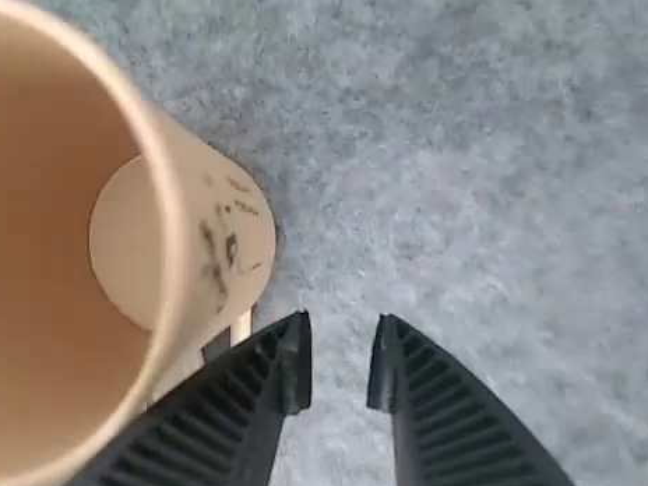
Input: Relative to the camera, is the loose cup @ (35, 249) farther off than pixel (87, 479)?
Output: yes
